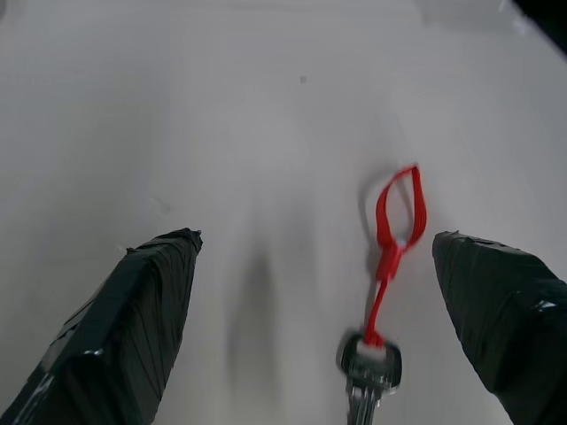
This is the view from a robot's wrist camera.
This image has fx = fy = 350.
Out of point [289, 359] and point [409, 173], which is closer in?
Point [289, 359] is nearer.
Let me know the depth of the red keychain at [394, 233]. Give it in inches.
Approximately 6.8 in.
From the camera, how far is point [278, 383] (inches)?
Its depth is about 5.2 in.
Quick one: depth of point [336, 367] (inches)?
5.4 in.
What's the depth to point [516, 348] (inches)?
Depth: 2.5 in.
Point [147, 269] vs point [365, 305], which is nearer the lens?
The closer one is point [147, 269].
I want to know how far point [336, 367] is from the red keychain at [394, 233]. Give it in inches.
2.8 in or so.
